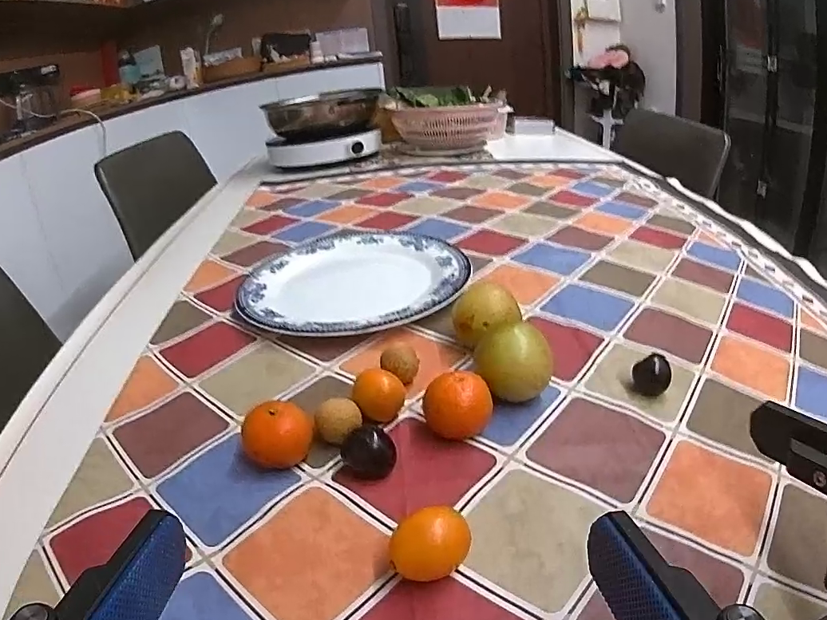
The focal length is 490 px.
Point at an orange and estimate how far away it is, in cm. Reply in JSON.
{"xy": [456, 400], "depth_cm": 26.8}
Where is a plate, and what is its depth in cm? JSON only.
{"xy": [336, 285], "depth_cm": 46.2}
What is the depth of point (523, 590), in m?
0.200
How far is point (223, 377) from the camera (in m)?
0.359
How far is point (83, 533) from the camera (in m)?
0.235
